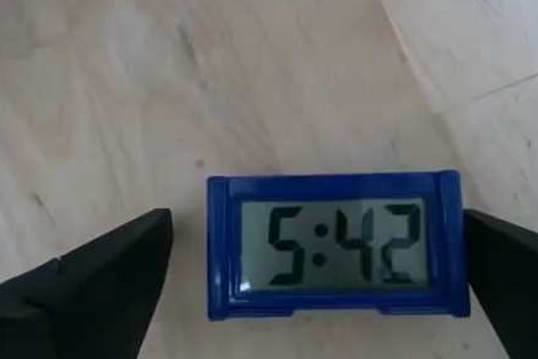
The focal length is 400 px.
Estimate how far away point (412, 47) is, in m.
0.123
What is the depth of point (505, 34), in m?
0.122
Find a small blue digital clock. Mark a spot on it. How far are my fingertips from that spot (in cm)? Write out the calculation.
Where the fingertips would meet: at (313, 223), depth: about 11.0 cm
Small blue digital clock: at (329, 242), depth: about 9.6 cm
Forward = object depth - fingertip depth = 9.6 - 11.0 = -1.4 cm
Right of the fingertips: about 0.3 cm
Down from the fingertips: about 0.2 cm
Straight-line distance = sqrt(forward^2 + right^2 + down^2) = sqrt((-1.4)^2 + 0.3^2 + 0.2^2) = 1.4 cm
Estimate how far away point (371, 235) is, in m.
0.095
